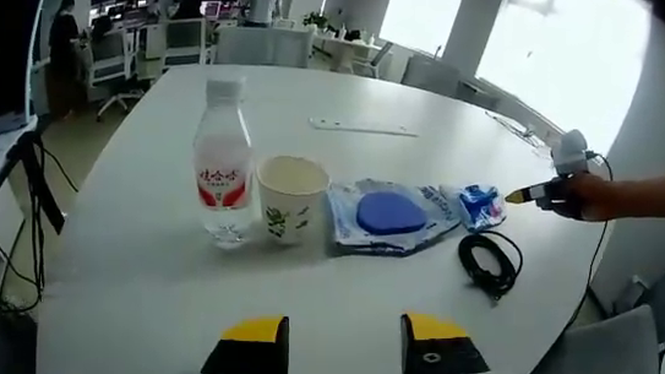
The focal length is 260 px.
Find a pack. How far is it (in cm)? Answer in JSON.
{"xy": [481, 204], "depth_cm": 42.6}
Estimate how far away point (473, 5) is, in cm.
221.9
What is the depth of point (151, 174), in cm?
30.6
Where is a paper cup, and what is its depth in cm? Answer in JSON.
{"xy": [289, 198], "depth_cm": 23.4}
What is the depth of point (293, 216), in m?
0.252
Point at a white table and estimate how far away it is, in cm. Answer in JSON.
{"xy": [350, 97], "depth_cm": 78.0}
